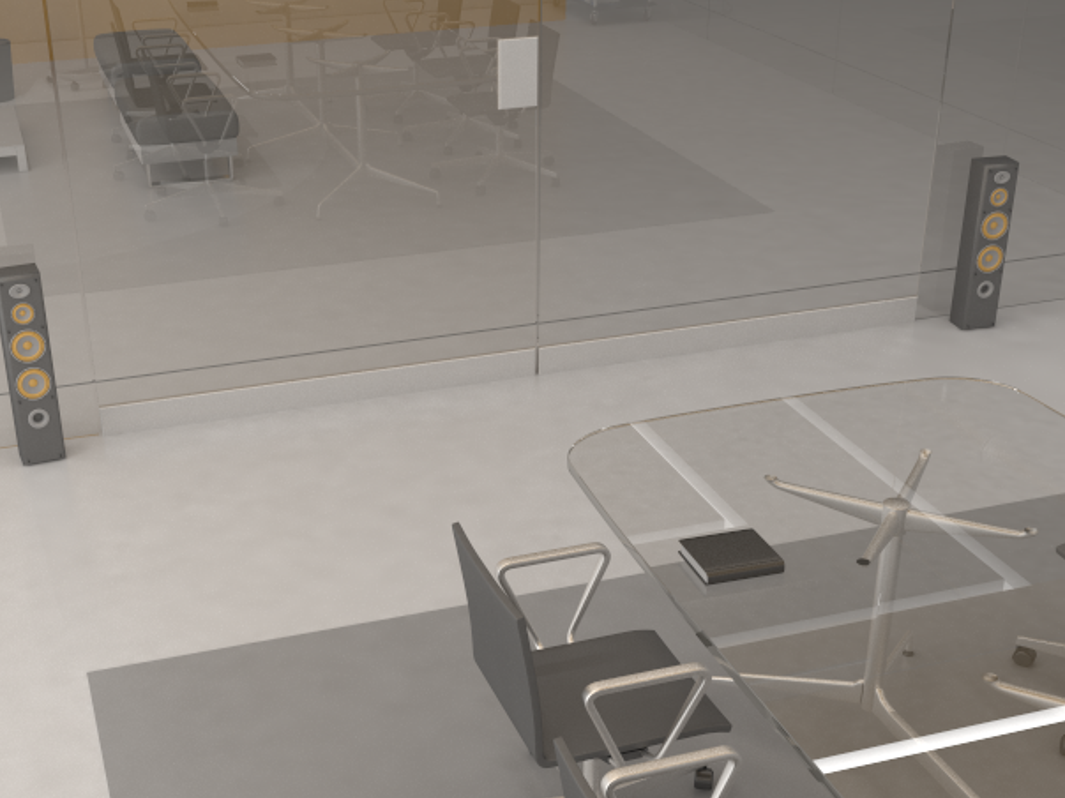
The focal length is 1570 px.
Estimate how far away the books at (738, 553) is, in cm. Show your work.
Opposite edges: (685, 564), (774, 549)
True span ~ 19.7 cm
Apparent span = sqrt((774 - 685)**2 + (564 - 549)**2) = 90 px
Depth = focal length * true span / apparent span = 1570 * 19.7 / 90 = 343.7 cm
